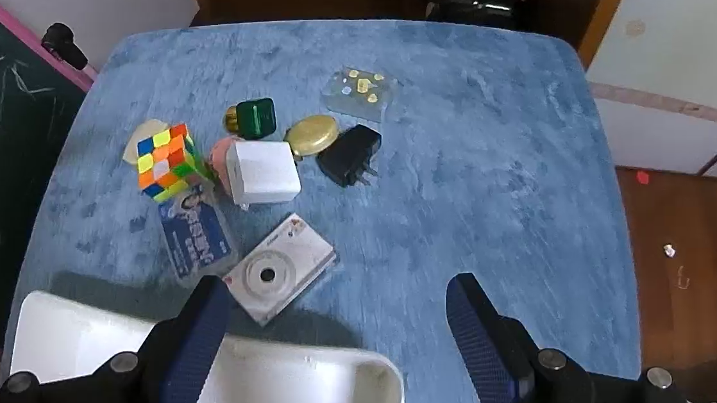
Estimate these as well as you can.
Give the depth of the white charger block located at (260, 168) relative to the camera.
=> 34 centimetres
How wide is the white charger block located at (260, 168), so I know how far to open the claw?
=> 6 centimetres
